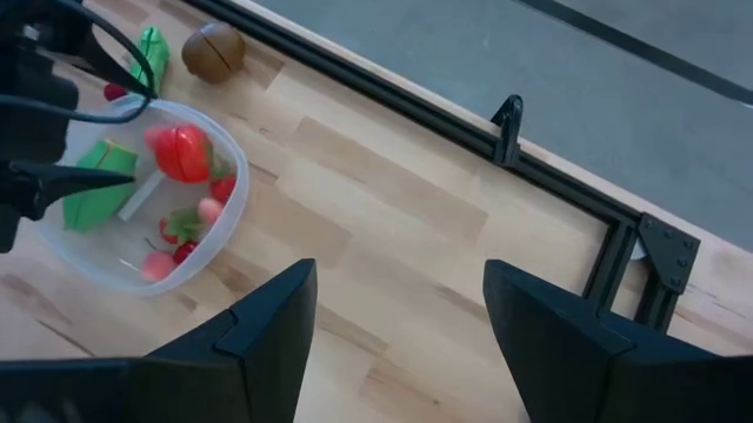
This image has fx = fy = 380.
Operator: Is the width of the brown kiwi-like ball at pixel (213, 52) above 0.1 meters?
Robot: nope
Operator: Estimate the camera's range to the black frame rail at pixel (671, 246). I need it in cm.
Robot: 36.5 centimeters
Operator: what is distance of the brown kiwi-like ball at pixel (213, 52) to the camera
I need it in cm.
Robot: 38.4 centimeters
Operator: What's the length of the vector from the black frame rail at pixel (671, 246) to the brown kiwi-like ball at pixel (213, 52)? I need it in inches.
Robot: 19.3 inches
